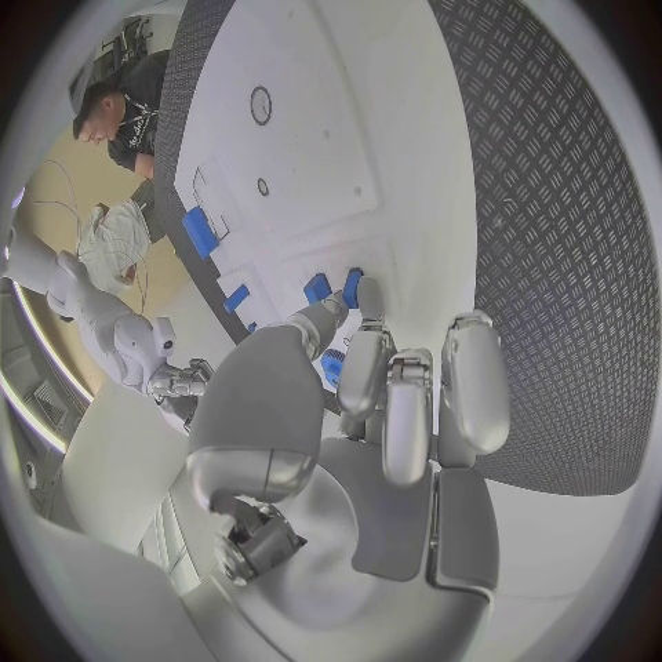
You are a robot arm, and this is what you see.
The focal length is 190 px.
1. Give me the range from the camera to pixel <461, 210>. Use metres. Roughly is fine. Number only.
0.08
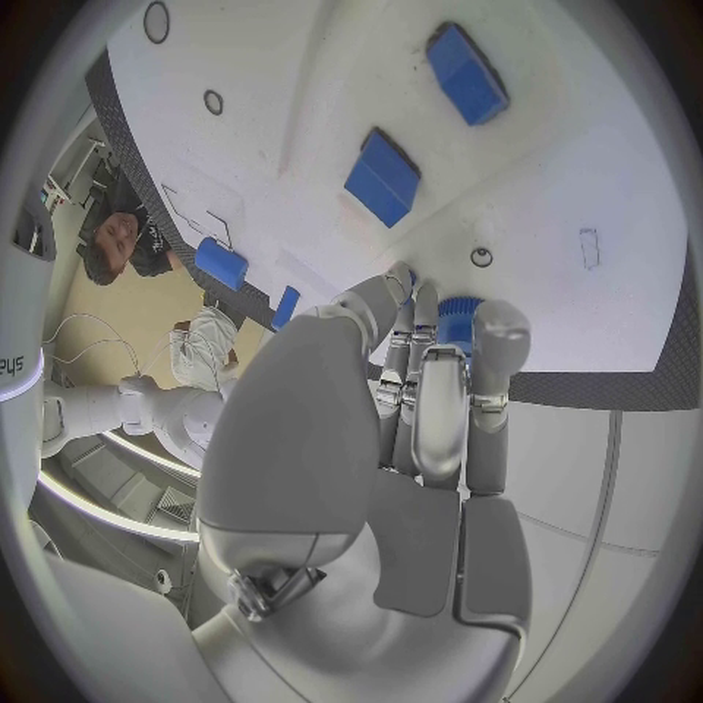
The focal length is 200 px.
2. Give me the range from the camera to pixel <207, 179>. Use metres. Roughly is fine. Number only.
0.10
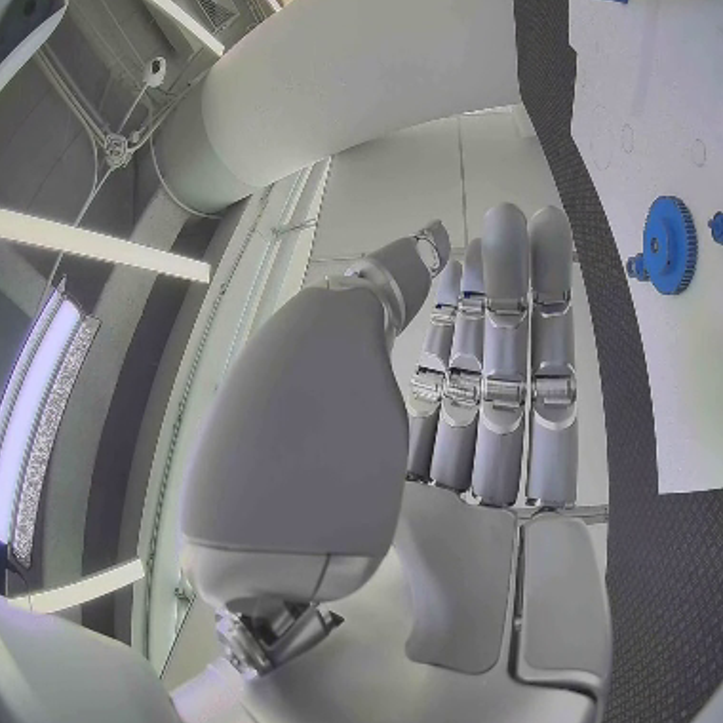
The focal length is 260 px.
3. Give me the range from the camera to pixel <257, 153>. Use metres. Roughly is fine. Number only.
1.08
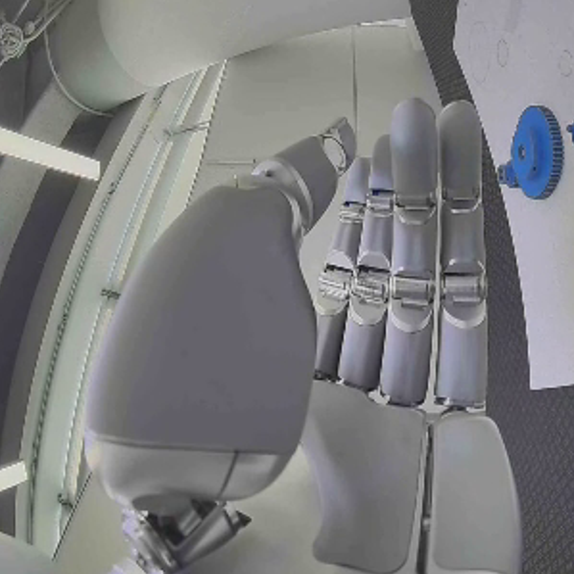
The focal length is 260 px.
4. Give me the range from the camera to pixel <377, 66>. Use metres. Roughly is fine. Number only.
1.02
